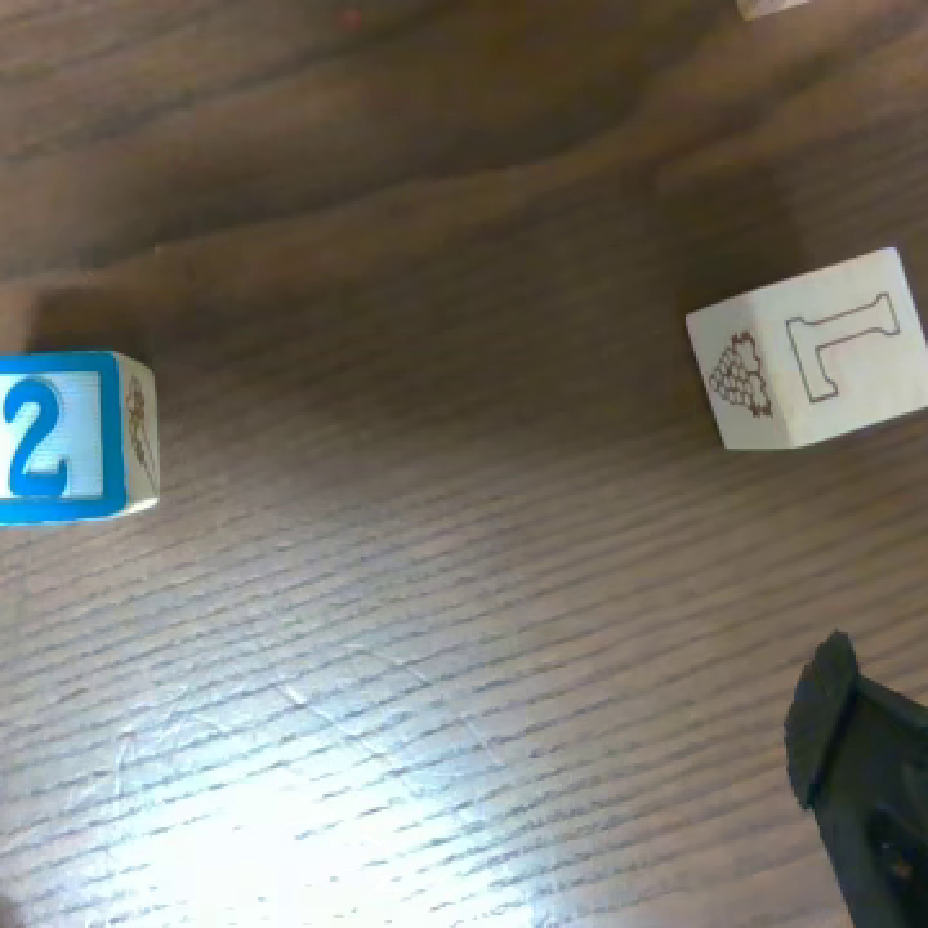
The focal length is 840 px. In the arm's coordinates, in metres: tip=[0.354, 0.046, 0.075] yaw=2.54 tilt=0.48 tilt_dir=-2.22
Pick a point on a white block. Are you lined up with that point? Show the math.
White block: pixel (810, 346)
Spot straight below the gripper: (345, 644)
Error right in the picture ≈ 0.085 m
Error up in the picture ≈ 0.060 m
Picture right, in the arm's axes = (cos(yaw), sin(yaw)) = (cos(2.54), sin(2.54)) = (-0.824, 0.566)
Picture up, in the arm's axes = (-sin(yaw), cos(yaw)) = (-0.566, -0.824)
Move = error right × picture right + error up × picture up = 0.085 × (-0.824, 0.566) + 0.060 × (-0.566, -0.824) = (-0.104, -0.001) m
Target = tip + move = (0.354, 0.046) + (-0.104, -0.001) = (0.250, 0.045) m
Distance to move = √((-0.104)² + (-0.001)²) = 0.104 m
Lined up (within 0.02 m)? 0.104 ≥ 0.02, so no
